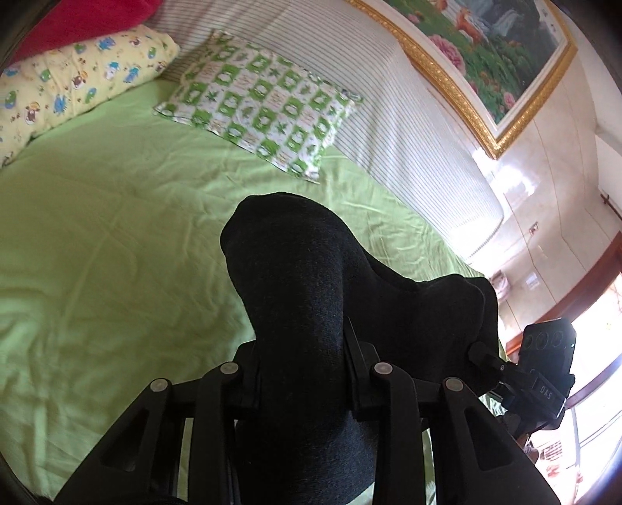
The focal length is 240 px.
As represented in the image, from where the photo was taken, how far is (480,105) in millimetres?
559

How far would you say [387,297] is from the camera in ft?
0.489

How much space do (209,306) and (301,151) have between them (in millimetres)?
343

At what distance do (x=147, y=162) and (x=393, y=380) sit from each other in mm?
350

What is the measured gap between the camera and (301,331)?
0.288 feet

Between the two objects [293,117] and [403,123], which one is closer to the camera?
[293,117]

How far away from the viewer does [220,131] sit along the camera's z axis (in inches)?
14.73

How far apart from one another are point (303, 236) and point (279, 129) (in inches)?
14.25

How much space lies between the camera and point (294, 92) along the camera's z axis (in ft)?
1.231

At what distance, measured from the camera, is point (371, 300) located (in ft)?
0.465

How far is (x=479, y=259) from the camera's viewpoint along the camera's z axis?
2.876 ft

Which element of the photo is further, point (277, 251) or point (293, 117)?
point (293, 117)

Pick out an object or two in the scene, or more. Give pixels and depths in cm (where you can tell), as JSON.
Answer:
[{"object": "green-and-white checked pillow", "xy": [264, 113], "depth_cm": 36.8}, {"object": "yellow cartoon-print pillow", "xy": [70, 86]}, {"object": "striped headboard", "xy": [388, 117], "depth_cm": 46.5}, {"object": "light green bed sheet", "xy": [116, 233], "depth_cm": 18.1}, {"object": "gold-framed landscape painting", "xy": [486, 58]}]

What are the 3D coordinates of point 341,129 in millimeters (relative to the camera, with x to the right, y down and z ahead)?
(84, -305, 492)

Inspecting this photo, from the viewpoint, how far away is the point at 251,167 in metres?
0.384

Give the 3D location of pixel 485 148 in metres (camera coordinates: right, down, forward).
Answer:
(0.734, -0.459, 0.688)

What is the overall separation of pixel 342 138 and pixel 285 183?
0.695 feet

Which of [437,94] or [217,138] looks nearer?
[217,138]
